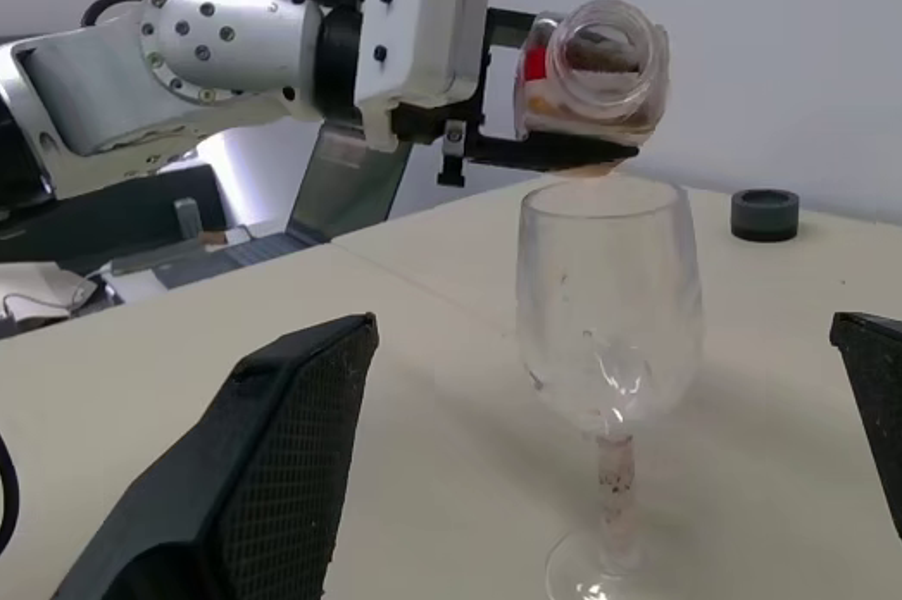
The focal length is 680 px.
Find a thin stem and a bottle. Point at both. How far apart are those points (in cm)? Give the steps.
Thin stem: at (616, 452), depth: about 24.9 cm
Bottle: at (592, 64), depth: about 23.5 cm
Offset across the image: about 13.8 cm
Depth offset = 24.9 - 23.5 = 1.4 cm
Total distance = sqrt(offset across the image^2 + depth offset^2) = sqrt(13.8^2 + 1.4^2) = 13.9 cm
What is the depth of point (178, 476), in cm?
6.3
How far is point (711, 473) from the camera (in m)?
0.35
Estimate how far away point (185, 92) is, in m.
0.27
